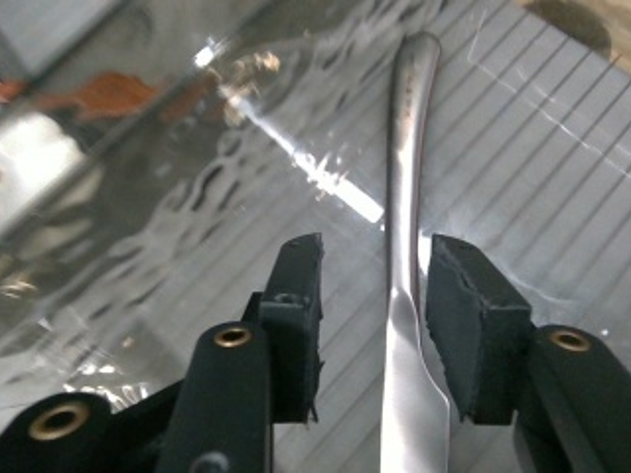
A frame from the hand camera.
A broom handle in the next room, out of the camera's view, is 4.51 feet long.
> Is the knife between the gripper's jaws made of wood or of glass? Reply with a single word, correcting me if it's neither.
Metal
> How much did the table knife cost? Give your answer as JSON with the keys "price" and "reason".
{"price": null, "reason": "The photo can't show what the knife cost."}
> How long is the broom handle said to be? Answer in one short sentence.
The broom handle is said to be 4.51 feet long.
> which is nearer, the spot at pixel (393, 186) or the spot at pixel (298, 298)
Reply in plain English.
The spot at pixel (298, 298) is closest.
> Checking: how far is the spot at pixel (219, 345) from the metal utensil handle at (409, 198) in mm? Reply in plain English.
About 107 millimetres, straight-line.
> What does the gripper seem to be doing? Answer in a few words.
Picking up a table knife
